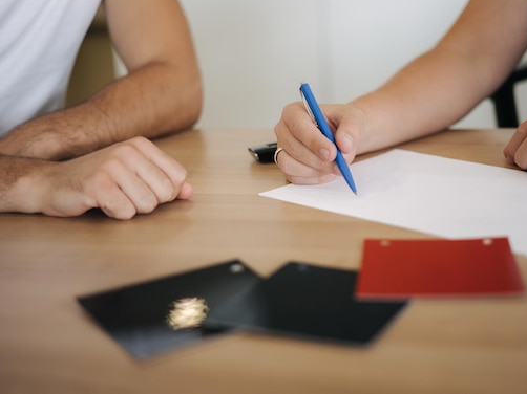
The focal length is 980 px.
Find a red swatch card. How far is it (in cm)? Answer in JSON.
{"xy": [438, 269], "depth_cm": 77.3}
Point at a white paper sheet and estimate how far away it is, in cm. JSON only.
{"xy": [465, 200], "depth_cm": 91.9}
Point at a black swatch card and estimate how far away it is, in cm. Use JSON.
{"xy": [307, 306], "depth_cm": 72.8}
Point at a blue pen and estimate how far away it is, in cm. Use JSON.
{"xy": [325, 131], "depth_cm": 98.4}
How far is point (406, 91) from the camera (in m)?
1.17
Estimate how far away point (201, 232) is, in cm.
87.5
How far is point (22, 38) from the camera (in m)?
1.32
